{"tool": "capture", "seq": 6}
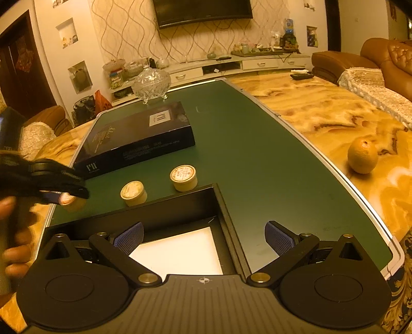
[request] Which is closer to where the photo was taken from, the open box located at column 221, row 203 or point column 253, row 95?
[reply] open box located at column 221, row 203
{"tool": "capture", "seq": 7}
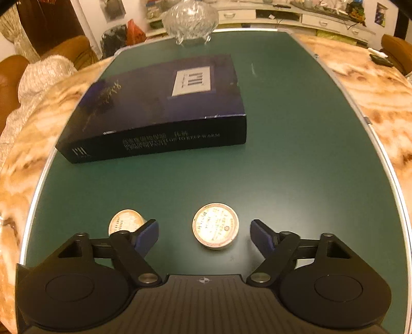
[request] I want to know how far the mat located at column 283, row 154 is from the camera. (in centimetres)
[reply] 21
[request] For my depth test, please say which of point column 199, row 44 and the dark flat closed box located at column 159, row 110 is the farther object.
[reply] point column 199, row 44
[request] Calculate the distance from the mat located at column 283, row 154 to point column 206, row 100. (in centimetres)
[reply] 11
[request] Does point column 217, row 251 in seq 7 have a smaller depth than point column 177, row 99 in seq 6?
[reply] Yes
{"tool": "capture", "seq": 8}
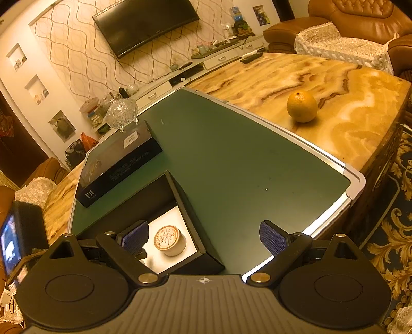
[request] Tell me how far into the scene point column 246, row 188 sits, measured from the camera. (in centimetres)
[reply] 28
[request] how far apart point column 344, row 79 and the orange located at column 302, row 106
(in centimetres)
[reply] 29
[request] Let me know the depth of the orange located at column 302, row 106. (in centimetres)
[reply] 31
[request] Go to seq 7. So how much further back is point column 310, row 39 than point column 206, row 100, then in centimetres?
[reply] 22
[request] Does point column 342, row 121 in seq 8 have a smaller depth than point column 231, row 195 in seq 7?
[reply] No
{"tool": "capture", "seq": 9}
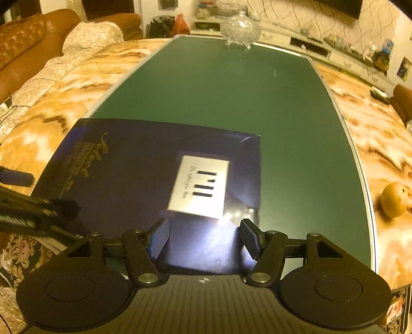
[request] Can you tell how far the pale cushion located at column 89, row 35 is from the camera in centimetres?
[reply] 92
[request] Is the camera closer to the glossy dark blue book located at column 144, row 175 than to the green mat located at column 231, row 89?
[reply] Yes
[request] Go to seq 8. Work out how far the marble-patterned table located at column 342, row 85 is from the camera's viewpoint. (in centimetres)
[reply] 38
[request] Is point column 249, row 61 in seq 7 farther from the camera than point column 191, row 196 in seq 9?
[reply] Yes
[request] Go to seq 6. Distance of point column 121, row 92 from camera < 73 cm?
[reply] No
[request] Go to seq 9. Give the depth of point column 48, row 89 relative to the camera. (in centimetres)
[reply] 47
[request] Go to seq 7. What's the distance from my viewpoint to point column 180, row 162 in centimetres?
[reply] 23
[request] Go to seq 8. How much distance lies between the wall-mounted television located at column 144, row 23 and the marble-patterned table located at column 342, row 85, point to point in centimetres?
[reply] 213
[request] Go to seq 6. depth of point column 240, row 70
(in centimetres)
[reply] 183
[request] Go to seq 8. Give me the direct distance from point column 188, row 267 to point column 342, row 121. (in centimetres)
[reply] 37
